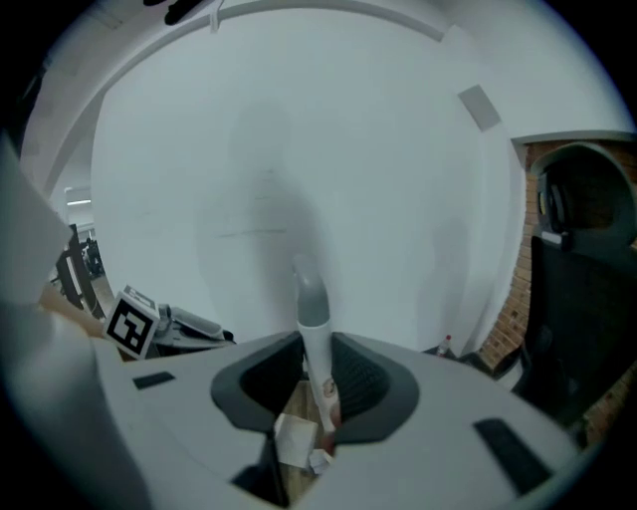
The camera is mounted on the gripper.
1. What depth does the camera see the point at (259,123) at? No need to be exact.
I'd say 39cm.
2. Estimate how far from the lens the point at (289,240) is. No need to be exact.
Roughly 52cm.
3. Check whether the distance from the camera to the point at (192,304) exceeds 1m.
No
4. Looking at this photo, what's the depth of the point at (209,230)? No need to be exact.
Looks like 49cm.
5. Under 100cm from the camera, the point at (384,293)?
Yes
